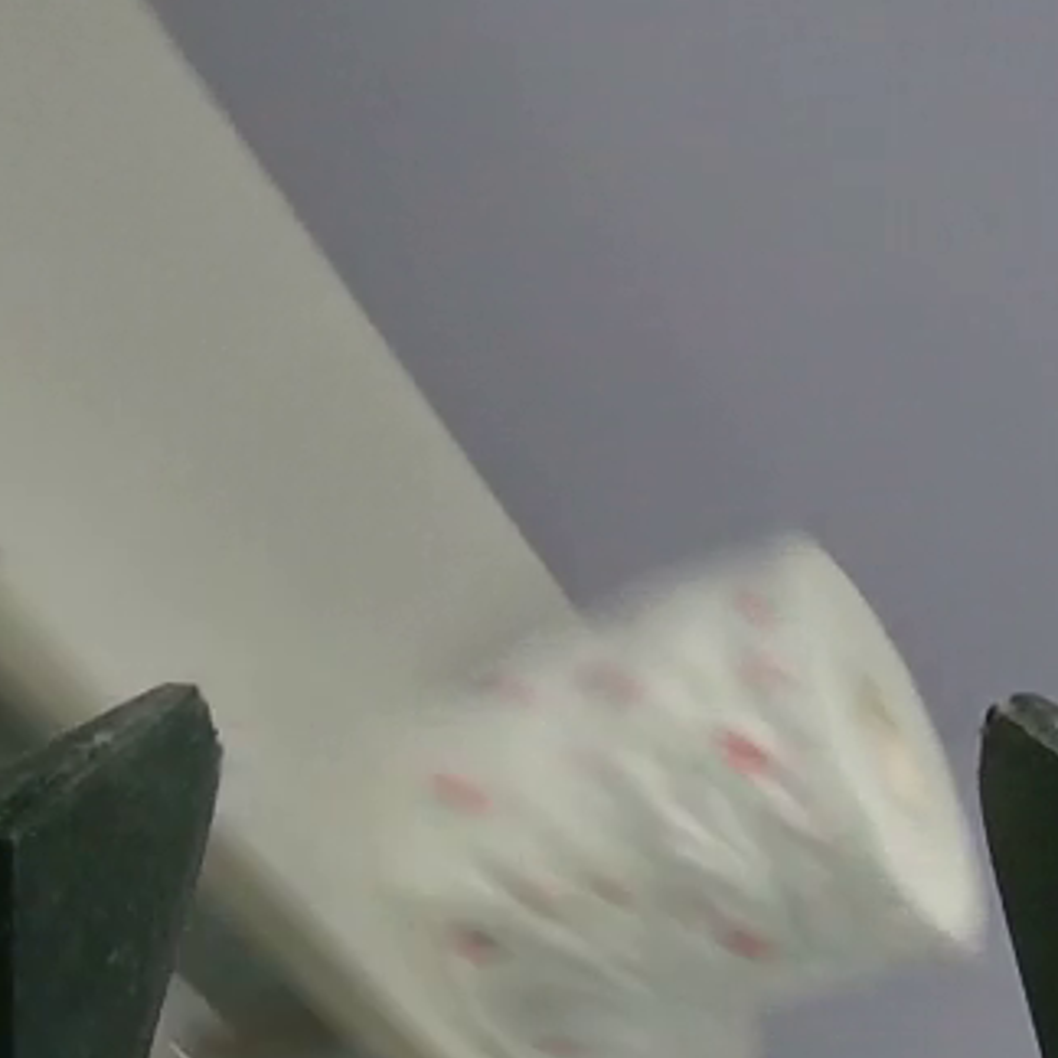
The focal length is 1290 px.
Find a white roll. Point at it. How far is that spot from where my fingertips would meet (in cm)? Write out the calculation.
Where the fingertips would meet: at (621, 701), depth: about 14.9 cm
White roll: at (693, 801), depth: about 27.4 cm
Ahead = object depth - fingertip depth = 27.4 - 14.9 = 12.5 cm
Right of the fingertips: about 1.3 cm
Down from the fingertips: about 3.6 cm
Distance = sqrt(ahead^2 + right^2 + down^2) = sqrt(12.5^2 + 1.3^2 + 3.6^2) = 13.1 cm
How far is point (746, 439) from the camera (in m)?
0.611
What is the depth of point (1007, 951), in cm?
64.8
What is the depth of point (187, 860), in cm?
13.8
